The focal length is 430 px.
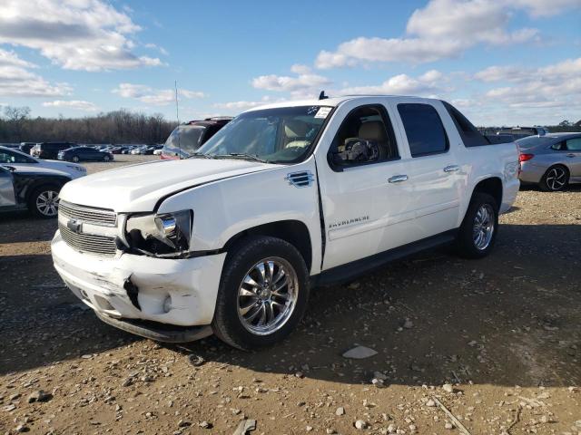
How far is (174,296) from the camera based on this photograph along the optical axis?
2807 mm

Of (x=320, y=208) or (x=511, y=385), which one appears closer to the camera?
(x=511, y=385)

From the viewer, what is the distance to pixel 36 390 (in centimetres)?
286

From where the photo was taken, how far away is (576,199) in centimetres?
998

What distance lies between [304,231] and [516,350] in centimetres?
185

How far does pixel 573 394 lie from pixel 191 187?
2813 mm

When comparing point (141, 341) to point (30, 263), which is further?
point (30, 263)

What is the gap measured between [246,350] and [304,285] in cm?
66

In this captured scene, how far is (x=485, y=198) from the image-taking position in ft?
17.5

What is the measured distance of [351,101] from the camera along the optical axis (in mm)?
3986

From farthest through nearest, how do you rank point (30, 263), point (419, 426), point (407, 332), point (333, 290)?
point (30, 263) > point (333, 290) > point (407, 332) > point (419, 426)

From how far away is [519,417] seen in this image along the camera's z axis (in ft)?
8.32

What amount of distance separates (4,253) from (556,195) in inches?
462

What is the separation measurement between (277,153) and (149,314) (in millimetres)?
1684

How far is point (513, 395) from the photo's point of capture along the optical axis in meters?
2.74

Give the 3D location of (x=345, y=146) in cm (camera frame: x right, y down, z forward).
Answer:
(49, -64, 388)

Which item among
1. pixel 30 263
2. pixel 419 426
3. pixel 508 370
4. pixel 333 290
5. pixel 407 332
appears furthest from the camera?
pixel 30 263

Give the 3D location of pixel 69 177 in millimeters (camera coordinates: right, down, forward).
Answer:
(-4671, -854, 9109)

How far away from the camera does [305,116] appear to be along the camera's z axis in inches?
157

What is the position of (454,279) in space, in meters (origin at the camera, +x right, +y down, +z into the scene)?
(1.83, 0.69, 4.82)

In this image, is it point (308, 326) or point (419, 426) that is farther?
point (308, 326)

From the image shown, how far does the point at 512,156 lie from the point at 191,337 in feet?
15.8

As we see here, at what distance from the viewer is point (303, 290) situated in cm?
339
